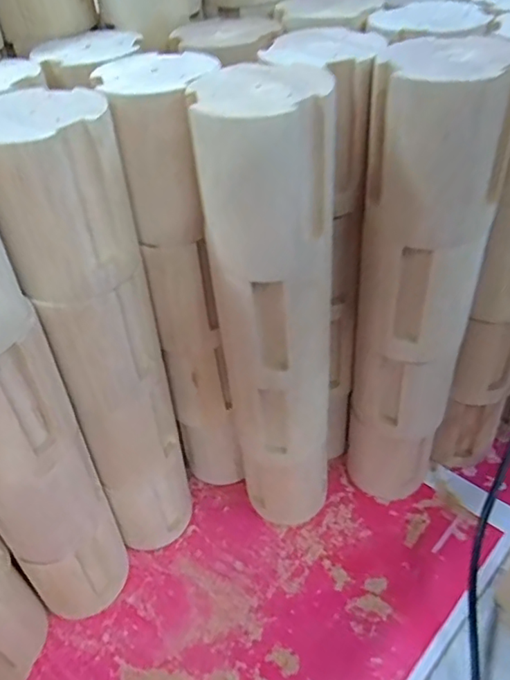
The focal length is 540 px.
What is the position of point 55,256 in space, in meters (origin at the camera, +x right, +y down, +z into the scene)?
(-0.112, -0.047, 0.300)

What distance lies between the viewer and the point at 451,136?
11.47 inches

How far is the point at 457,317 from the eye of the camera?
0.395 meters

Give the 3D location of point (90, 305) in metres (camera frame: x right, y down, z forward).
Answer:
(-0.099, -0.021, 0.323)

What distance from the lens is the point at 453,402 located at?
0.499 metres

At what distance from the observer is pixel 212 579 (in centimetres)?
49.5

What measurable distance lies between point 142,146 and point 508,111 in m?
0.206

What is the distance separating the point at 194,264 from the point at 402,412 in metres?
0.214

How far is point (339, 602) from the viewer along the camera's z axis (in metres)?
0.475

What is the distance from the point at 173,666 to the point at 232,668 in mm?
49

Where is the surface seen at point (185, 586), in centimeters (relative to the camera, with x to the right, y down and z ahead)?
(-6.3, 22.1, 49.3)

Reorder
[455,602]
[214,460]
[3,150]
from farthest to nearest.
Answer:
[214,460], [455,602], [3,150]

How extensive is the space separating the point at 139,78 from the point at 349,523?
42.3 centimetres

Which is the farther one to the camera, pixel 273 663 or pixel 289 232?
pixel 273 663

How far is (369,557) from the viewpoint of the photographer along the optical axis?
1.638ft

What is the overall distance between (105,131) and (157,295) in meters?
0.133

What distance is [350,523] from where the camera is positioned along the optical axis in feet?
1.729

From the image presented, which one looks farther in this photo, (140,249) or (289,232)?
(140,249)

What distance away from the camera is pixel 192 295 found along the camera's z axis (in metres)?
0.392

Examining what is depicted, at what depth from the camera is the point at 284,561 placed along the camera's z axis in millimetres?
503

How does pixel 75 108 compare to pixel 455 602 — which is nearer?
pixel 75 108

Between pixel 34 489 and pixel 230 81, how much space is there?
0.275m

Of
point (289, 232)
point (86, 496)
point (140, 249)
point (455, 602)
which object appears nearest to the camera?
point (289, 232)
